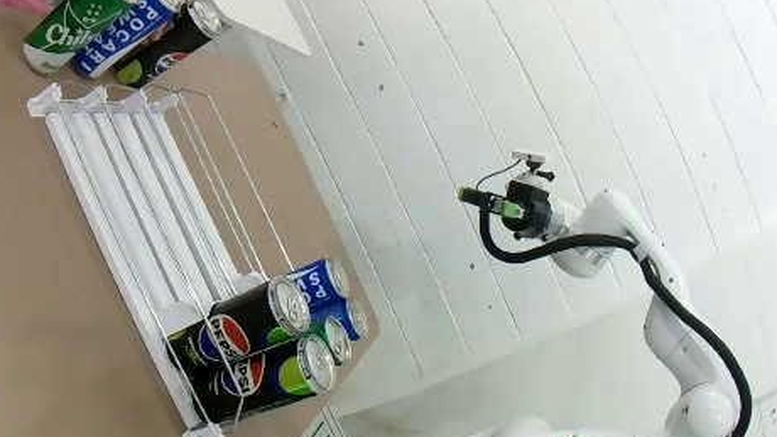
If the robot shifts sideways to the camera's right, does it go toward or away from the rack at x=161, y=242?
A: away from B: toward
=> A
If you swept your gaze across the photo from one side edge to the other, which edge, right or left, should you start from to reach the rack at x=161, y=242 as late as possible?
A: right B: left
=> A
